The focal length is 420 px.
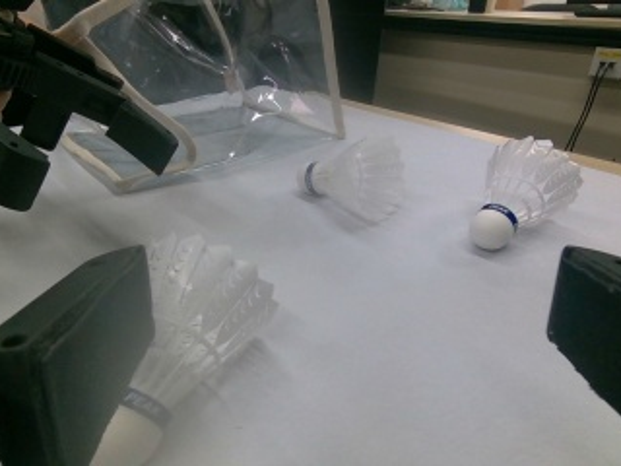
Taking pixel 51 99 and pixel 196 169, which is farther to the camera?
pixel 196 169

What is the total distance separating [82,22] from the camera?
24.4cm

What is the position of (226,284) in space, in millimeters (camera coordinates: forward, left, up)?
(162, 32, -20)

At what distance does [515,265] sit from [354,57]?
1.471 m

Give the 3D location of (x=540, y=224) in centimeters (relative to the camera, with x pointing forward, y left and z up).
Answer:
(29.6, -16.2, 0.6)

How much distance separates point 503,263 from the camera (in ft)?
0.837

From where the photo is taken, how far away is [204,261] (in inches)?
6.34

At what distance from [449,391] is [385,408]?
0.029m

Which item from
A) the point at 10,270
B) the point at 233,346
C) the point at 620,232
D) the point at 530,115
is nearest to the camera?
the point at 233,346

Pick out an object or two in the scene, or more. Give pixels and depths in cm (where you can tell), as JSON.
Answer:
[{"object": "bag", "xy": [222, 88]}, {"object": "shuttlecock", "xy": [193, 311], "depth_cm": 15.7}]

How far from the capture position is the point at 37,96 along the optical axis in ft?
0.706

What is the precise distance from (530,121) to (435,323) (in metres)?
1.504

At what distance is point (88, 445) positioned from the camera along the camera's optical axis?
0.200 ft

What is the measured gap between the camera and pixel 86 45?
251 millimetres

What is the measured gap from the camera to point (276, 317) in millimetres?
213

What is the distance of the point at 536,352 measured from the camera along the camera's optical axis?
192 mm

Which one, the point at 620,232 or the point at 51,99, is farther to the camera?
the point at 620,232

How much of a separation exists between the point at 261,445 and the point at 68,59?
0.737ft
